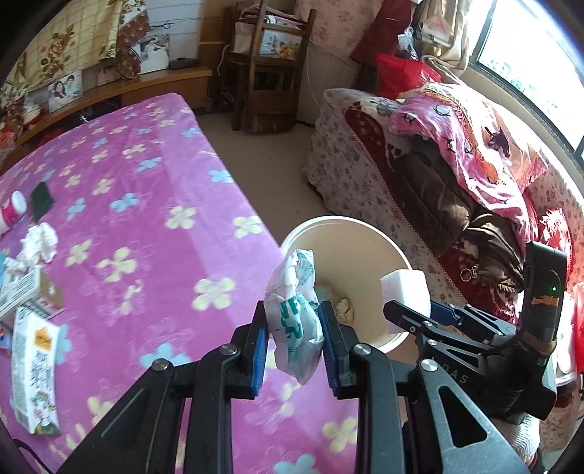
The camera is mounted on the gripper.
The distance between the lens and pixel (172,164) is 29.6 cm.
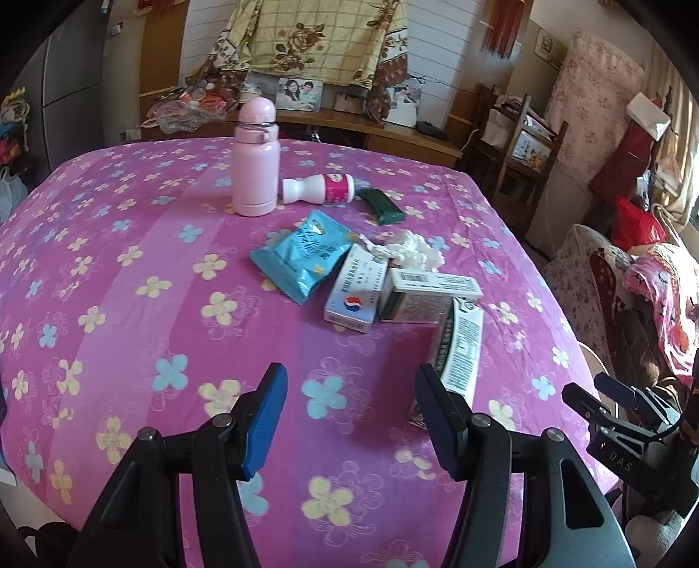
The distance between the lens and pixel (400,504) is 15.7 cm.
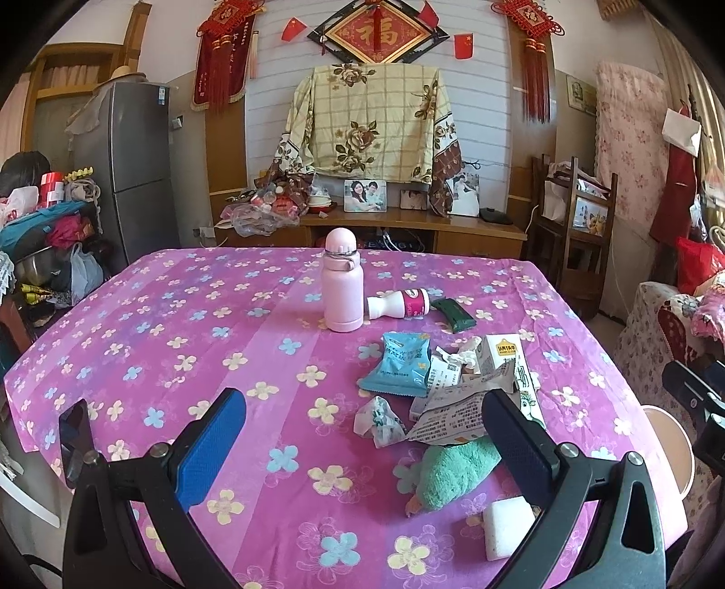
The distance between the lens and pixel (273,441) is 28.2 cm.
